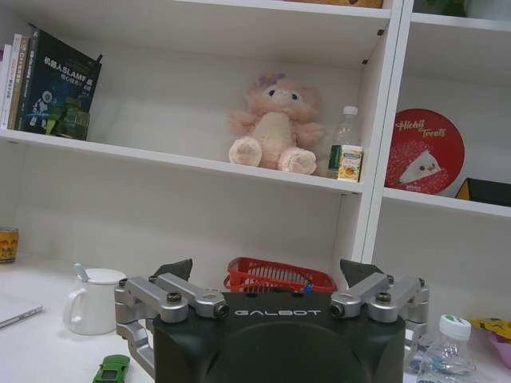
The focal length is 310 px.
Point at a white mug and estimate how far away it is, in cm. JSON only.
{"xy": [89, 310], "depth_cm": 53.7}
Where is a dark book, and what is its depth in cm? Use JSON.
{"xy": [61, 77], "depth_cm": 82.3}
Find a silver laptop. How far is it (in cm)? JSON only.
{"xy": [14, 309], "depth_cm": 56.3}
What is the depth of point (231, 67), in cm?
88.3
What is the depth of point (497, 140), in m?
0.807
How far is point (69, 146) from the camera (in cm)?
68.1
